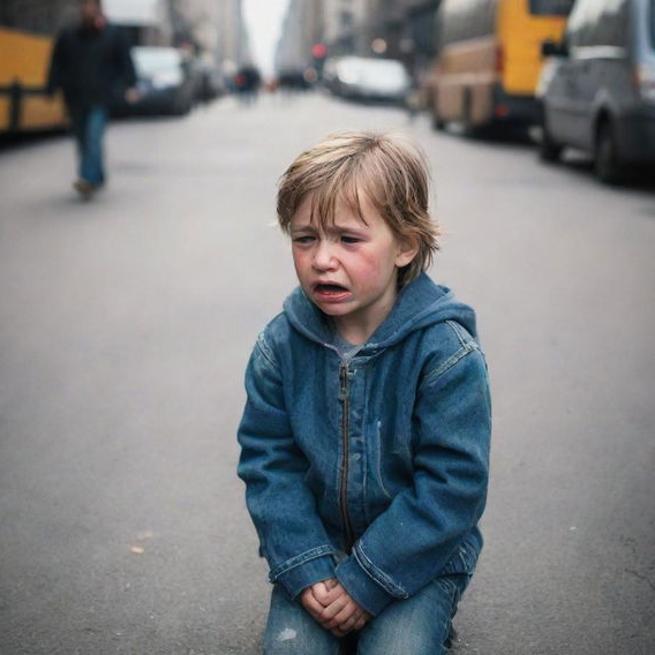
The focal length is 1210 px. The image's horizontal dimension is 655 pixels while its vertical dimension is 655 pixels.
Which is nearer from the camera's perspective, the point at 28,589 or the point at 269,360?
the point at 269,360

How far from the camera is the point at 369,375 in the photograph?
238cm

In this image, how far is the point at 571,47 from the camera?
1340 centimetres

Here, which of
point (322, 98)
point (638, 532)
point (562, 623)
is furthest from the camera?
point (322, 98)

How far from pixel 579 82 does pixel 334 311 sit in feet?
36.6

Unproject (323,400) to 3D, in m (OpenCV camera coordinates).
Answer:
(-0.01, 0.15, 2.42)

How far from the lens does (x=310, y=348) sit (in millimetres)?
2430

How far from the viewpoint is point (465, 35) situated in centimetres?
2111

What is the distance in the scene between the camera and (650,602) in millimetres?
2952

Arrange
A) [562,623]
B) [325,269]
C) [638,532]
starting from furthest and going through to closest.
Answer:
1. [638,532]
2. [562,623]
3. [325,269]

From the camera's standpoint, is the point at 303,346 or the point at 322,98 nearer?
the point at 303,346

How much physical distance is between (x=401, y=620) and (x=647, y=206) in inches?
354

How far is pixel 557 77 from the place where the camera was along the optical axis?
543 inches

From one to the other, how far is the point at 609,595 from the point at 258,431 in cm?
108

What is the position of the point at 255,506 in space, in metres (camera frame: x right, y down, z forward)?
(-0.15, 0.37, 2.46)

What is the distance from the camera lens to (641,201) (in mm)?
11203

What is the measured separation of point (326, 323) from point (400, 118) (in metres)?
29.2

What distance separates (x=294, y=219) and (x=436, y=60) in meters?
22.7

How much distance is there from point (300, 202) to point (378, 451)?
515 millimetres

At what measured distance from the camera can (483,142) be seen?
20.1m

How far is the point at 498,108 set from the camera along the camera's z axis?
1774 centimetres

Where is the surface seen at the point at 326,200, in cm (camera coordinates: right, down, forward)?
(0, -24, 229)
